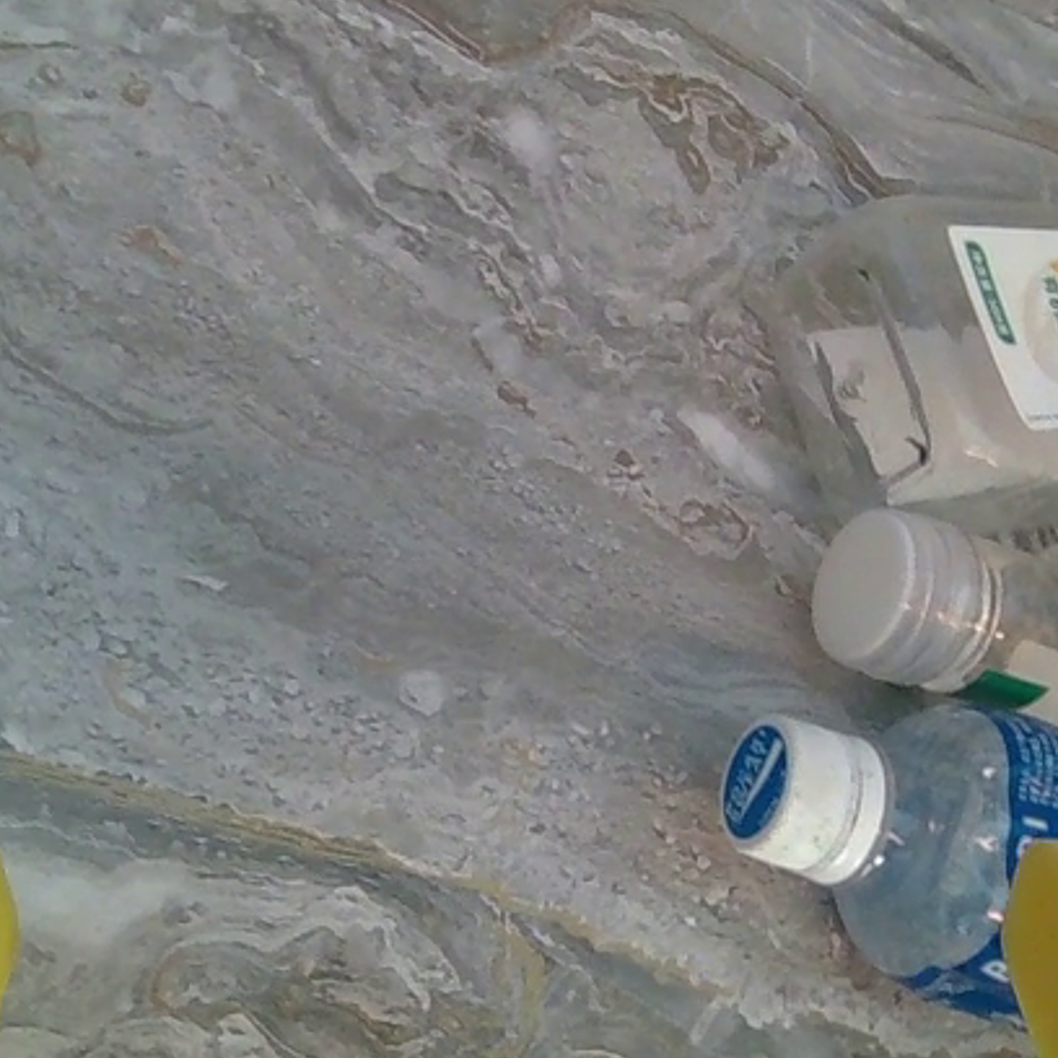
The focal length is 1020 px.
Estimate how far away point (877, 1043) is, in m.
0.233
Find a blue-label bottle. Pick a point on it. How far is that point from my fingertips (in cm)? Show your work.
Where the fingertips would meet: at (506, 900), depth ≈ 9.3 cm
Blue-label bottle: at (945, 844), depth ≈ 20.3 cm
Ahead = object depth - fingertip depth = 20.3 - 9.3 = 11.0 cm
Right of the fingertips ≈ 8.9 cm
Down from the fingertips ≈ 3.0 cm
Distance = √(ahead² + right² + down²) = √(11.0² + 8.9² + 3.0²) = 14.5 cm
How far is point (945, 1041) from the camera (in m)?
0.239
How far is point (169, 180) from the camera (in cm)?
25.7
